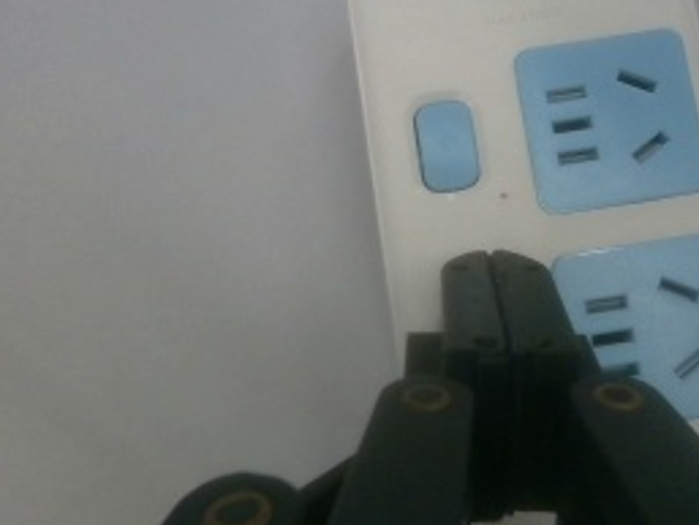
<question>I'd like the distance from the camera to the blue switch at x=441, y=145. A rough figure will do. Reply in plain English.</question>
<answer>The distance from the camera to the blue switch at x=441, y=145 is 5 inches.</answer>
<question>dist pixel x=390, y=164 to pixel x=61, y=292? A rough figure will do. Reply in plain English.</question>
<answer>A string stretched from pixel x=390, y=164 to pixel x=61, y=292 would measure 4 inches.</answer>
<question>Which is closer to where the photo was taken from, pixel x=694, y=406 or pixel x=314, y=292? Reply in plain English.</question>
<answer>Of pixel x=694, y=406 and pixel x=314, y=292, nearest the camera position is pixel x=694, y=406.</answer>
